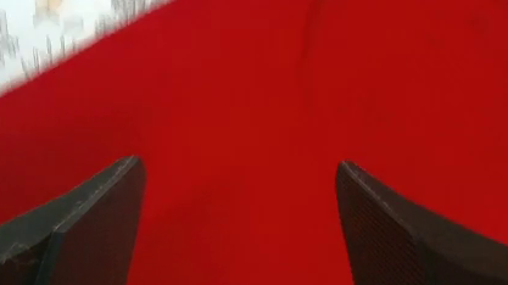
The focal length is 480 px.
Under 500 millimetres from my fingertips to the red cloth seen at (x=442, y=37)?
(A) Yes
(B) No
(A)
